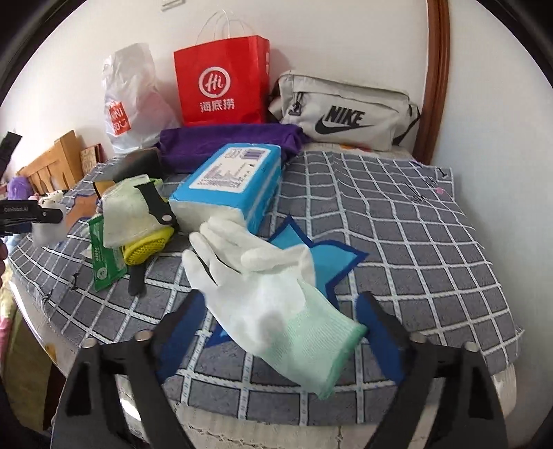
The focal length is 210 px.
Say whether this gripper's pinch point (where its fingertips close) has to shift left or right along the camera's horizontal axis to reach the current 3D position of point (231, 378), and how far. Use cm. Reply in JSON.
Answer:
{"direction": "left", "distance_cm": 3.8}

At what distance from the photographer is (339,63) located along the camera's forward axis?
17.41 inches

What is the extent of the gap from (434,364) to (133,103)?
0.656m

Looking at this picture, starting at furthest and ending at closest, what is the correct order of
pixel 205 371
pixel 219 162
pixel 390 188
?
pixel 390 188
pixel 219 162
pixel 205 371

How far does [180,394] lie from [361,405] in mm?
135

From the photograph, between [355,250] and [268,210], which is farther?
[268,210]

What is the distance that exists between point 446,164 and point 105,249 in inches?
30.56

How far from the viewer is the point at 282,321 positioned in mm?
120

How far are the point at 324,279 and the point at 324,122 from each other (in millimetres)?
397

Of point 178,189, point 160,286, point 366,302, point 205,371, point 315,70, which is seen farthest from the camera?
point 315,70

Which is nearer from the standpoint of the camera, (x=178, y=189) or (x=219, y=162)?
(x=178, y=189)

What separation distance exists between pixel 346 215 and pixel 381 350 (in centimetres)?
19.2

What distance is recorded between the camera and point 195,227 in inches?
8.78

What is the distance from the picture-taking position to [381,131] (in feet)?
1.418

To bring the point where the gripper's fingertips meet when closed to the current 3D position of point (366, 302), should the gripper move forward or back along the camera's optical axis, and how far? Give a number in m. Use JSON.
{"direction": "back", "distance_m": 0.031}

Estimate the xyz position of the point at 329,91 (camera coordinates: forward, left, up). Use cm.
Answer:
(40.5, -11.2, 33.5)

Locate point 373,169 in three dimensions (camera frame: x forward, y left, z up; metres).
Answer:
(0.384, -0.183, 0.131)

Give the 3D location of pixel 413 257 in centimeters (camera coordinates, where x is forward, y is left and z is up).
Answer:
(21.2, -15.4, -2.6)

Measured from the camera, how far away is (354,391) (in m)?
0.122

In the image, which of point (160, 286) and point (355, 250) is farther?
point (355, 250)

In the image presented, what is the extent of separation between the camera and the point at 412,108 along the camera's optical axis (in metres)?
0.472

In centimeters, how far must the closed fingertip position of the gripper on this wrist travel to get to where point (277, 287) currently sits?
1.1

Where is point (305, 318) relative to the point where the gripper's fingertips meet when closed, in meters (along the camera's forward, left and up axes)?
(-0.016, -0.013, -0.011)

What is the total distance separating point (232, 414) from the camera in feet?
0.355

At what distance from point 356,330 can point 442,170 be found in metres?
0.505

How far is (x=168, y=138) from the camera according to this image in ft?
1.501

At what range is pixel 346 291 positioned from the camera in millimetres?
182
